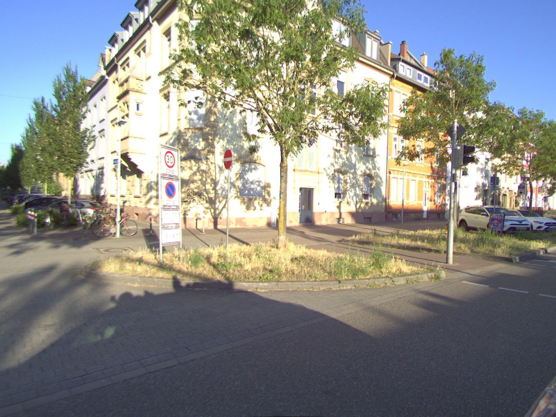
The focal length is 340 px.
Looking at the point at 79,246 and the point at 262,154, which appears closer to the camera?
the point at 79,246

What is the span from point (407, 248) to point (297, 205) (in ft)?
34.4

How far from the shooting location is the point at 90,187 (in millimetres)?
36191

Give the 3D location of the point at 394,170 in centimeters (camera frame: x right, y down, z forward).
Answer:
(979, -310, 2866)

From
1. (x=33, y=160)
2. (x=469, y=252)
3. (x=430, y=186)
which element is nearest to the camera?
(x=469, y=252)

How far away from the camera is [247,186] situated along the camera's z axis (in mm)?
20015

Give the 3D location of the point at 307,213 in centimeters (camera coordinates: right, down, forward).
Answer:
(197, 30, 2270)

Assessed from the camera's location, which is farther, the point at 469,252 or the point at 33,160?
the point at 33,160

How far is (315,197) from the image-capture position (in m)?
22.8

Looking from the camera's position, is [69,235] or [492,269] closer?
[492,269]

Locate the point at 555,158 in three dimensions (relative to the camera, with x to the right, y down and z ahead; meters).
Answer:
(22.35, -3.86, 27.01)

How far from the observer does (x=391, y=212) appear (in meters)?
28.6

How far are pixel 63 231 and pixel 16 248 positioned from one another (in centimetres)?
431

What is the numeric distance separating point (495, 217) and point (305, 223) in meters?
10.4

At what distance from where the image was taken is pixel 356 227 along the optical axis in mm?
20830

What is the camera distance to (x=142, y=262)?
7582 mm

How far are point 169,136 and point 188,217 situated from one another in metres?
4.87

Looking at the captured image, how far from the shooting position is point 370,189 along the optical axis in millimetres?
27225

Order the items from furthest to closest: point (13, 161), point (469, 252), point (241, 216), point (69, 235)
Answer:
point (13, 161)
point (241, 216)
point (69, 235)
point (469, 252)

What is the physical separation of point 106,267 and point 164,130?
1395 centimetres

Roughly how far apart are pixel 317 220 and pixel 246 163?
6.34 meters

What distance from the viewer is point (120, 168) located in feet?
45.9

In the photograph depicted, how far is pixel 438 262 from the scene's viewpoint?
358 inches
